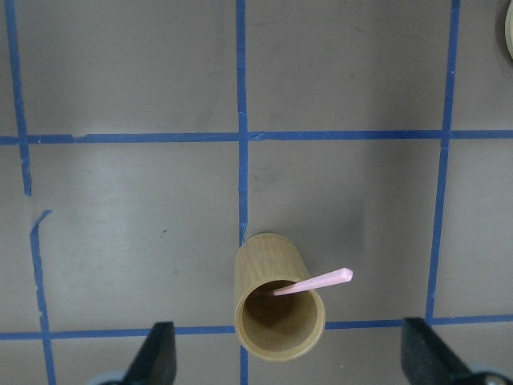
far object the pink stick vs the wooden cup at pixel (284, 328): The wooden cup.
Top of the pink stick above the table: 21.1 cm.
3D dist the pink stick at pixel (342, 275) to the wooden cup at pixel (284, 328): 16.8 cm.
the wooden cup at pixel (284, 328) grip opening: 7.6 cm.
